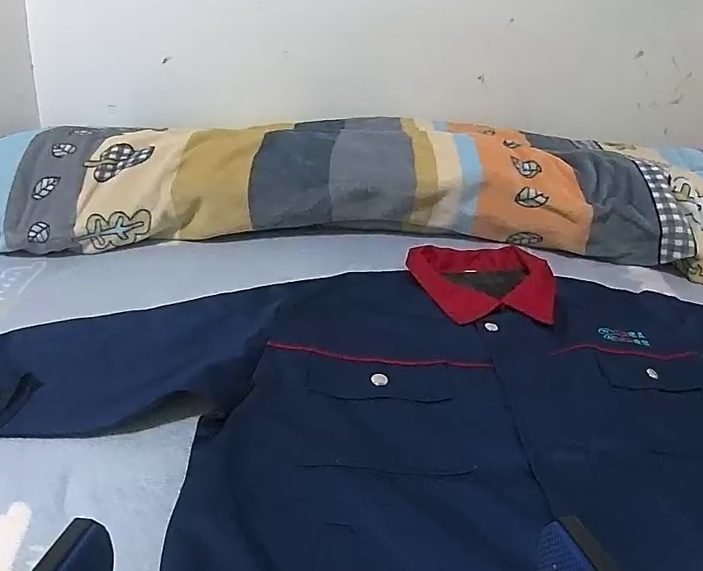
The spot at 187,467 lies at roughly 0.334 metres from the camera.
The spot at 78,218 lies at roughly 0.659 metres from the camera.
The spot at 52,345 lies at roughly 0.465 metres from the camera.
